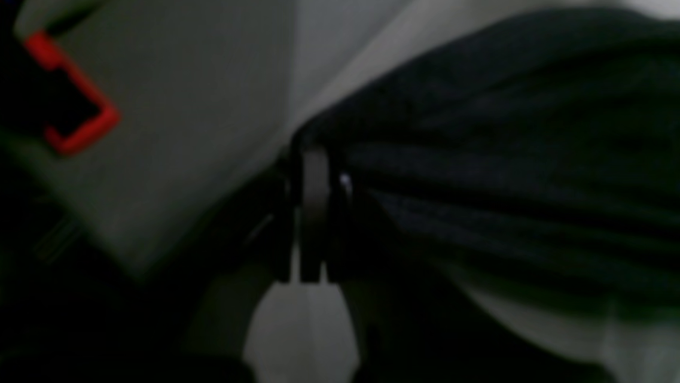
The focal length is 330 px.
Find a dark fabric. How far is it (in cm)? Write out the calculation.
Position in the image: (505, 143)
Edges: (486, 29), (486, 270)
Apparent size = 270 - 29 = 241 px
Physical size ≈ 12.2 cm
Distance = focal length · physical size / apparent size = 330 · 12.2 / 241 = 16.7 cm
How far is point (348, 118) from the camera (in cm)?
15.2
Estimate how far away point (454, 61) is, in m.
0.16
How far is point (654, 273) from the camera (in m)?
0.16
